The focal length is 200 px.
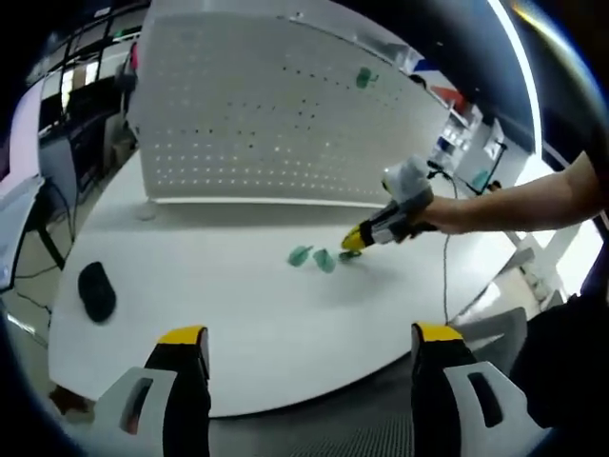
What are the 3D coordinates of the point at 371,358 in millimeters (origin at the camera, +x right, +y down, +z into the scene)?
(91, 179, 237)

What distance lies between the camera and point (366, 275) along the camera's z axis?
1.180 ft

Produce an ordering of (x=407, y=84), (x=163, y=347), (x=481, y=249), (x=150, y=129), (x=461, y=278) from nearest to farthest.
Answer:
(x=163, y=347) < (x=150, y=129) < (x=407, y=84) < (x=461, y=278) < (x=481, y=249)

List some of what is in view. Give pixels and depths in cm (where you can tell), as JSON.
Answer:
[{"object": "white perforated mounting plate", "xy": [284, 105], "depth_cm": 30.4}, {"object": "black computer mouse", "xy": [96, 290]}]

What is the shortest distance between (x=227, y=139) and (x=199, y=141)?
0.05 meters

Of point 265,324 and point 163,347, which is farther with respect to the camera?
point 265,324

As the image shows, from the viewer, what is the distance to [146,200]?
329 millimetres

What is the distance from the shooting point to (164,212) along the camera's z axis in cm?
32.6

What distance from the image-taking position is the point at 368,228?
0.33 m

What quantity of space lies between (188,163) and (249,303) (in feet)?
0.89

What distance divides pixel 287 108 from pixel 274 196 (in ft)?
0.64

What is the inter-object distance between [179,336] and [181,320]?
6.57 inches

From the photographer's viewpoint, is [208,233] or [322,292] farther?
[208,233]

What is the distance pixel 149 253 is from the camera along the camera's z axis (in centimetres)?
25.5

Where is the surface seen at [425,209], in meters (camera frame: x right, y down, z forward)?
(0.182, -0.035, 0.273)

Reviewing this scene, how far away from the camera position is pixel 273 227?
15.31 inches

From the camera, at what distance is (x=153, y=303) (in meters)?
0.20

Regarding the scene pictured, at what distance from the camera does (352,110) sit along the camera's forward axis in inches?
13.68
